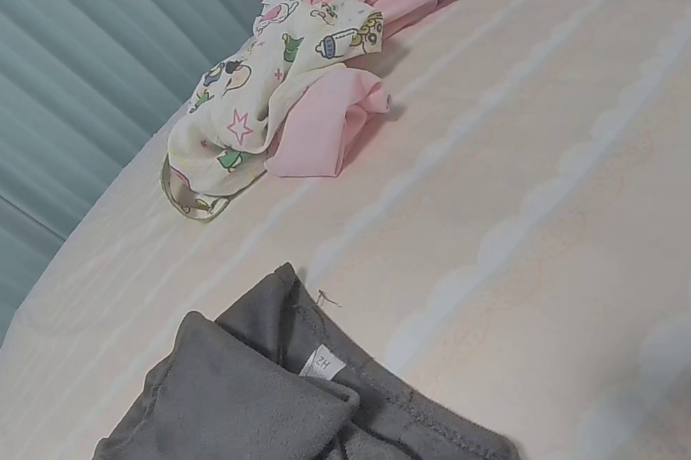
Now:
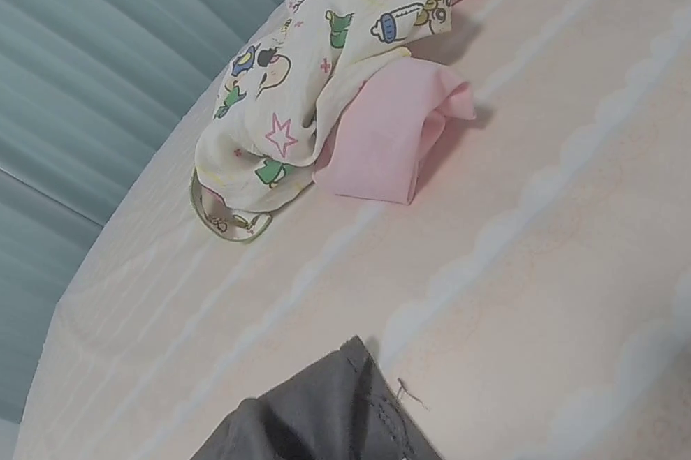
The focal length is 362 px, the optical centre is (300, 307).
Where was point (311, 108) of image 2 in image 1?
[264, 106]
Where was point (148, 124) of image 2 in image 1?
[118, 142]
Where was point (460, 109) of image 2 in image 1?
[376, 104]
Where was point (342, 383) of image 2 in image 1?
[274, 296]
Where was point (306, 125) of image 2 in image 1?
[260, 119]
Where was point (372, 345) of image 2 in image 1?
[301, 272]
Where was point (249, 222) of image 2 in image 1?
[210, 205]
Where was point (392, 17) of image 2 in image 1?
[332, 38]
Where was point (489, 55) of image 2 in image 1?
[410, 70]
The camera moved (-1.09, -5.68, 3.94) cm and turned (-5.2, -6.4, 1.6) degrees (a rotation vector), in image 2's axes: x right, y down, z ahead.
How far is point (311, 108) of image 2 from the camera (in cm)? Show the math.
Match in image 1: (264, 106)
Lens distortion: too large to triangulate
Estimated depth: about 20.7 cm
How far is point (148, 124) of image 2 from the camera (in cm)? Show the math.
Match in image 1: (118, 142)
Lens distortion: too large to triangulate
Estimated depth: about 131.9 cm
